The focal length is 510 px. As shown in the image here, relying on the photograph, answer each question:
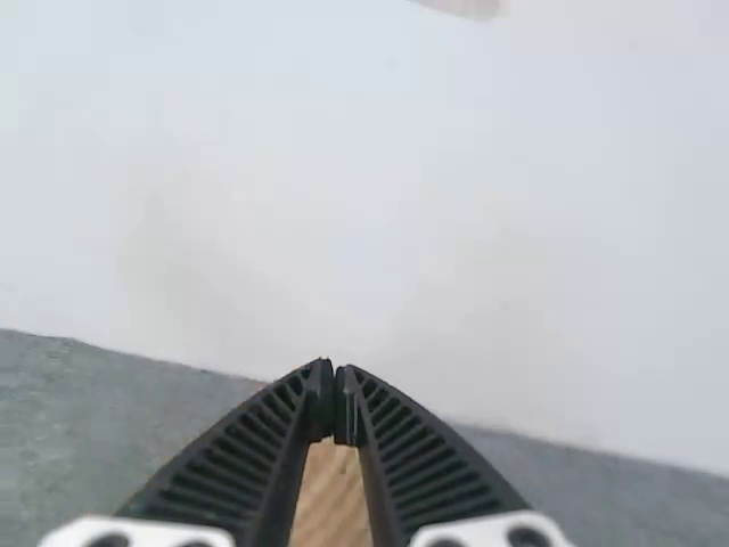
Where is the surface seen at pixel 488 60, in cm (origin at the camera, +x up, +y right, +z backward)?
(13.4, 7.1, -32.3)

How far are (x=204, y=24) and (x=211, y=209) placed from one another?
0.14 m

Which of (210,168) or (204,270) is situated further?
(204,270)

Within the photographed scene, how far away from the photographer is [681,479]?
450mm

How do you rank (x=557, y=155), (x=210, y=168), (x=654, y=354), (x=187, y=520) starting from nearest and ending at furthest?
(x=187, y=520) < (x=557, y=155) < (x=210, y=168) < (x=654, y=354)

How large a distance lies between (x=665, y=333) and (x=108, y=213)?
466mm

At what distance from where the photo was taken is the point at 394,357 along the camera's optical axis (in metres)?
0.47

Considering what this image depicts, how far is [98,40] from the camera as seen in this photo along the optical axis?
0.34 meters

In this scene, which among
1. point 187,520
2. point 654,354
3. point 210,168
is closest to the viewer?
point 187,520

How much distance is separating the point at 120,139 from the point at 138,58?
65mm

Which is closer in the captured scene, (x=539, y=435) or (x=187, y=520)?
(x=187, y=520)

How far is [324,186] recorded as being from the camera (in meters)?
0.39

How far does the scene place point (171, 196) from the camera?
1.338 feet

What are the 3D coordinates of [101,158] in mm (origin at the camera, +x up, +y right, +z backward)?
(88, -210, -396)

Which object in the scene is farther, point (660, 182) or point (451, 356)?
point (451, 356)

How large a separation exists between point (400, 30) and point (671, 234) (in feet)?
0.78

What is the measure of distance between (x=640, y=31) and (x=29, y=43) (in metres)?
0.40

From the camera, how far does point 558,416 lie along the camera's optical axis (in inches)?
19.20

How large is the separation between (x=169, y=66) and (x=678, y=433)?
528 millimetres

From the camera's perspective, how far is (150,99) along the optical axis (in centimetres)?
36.4

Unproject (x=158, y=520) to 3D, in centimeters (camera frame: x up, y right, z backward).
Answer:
(-3.6, -3.2, -7.6)

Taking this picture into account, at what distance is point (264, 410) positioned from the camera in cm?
10.5

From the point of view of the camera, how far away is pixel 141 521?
0.07 metres
